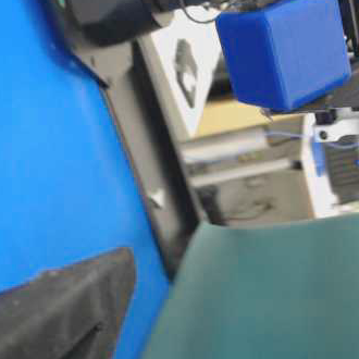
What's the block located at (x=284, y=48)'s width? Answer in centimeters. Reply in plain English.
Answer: The estimated width of the block located at (x=284, y=48) is 5 centimeters.
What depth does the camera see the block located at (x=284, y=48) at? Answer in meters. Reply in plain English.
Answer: The block located at (x=284, y=48) has a depth from the camera of 0.28 meters.
